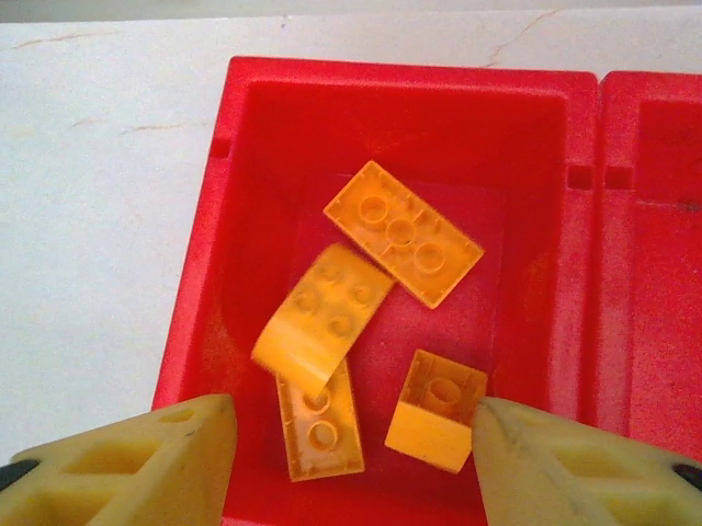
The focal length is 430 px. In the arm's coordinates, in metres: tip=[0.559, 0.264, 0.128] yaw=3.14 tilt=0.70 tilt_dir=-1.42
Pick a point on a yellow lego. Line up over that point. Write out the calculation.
Yellow lego: pixel (378, 213)
Going straight down, the gripper lands at: (383, 388)
Offset right in the picture: about 0.001 m
Offset up in the picture: about 0.073 m
Picture right, in the arm's axes = (cos(yaw), sin(yaw)) = (cos(3.14), sin(3.14)) = (-1.000, 0.002)
Picture up, in the arm's axes = (-sin(yaw), cos(yaw)) = (-0.002, -1.000)
Move = offset right * picture right + offset up * picture up = 0.001 * (-1.000, 0.002) + 0.073 * (-0.002, -1.000) = (-0.001, -0.073) m
Goal = tip + move = (0.559, 0.264) + (-0.001, -0.073) = (0.558, 0.191) m
Distance to move = sqrt((-0.001)^2 + (-0.073)^2) = 0.073 m
Lined up to begin with (within 0.02 m)? 0.073 >= 0.02, so no
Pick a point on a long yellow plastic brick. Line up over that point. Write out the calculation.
Long yellow plastic brick: pixel (320, 427)
Going straight down, the gripper lands at: (383, 388)
Offset right in the picture: about -0.024 m
Offset up in the picture: about -0.015 m
Picture right, in the arm's axes = (cos(yaw), sin(yaw)) = (cos(3.14), sin(3.14)) = (-1.000, 0.002)
Picture up, in the arm's axes = (-sin(yaw), cos(yaw)) = (-0.002, -1.000)
Move = offset right * picture right + offset up * picture up = -0.024 * (-1.000, 0.002) + (-0.015) * (-0.002, -1.000) = (0.024, 0.015) m
Goal = tip + move = (0.559, 0.264) + (0.024, 0.015) = (0.583, 0.279) m
Distance to move = sqrt(0.024^2 + 0.015^2) = 0.028 m
Lined up to begin with (within 0.02 m)? 0.028 >= 0.02, so no
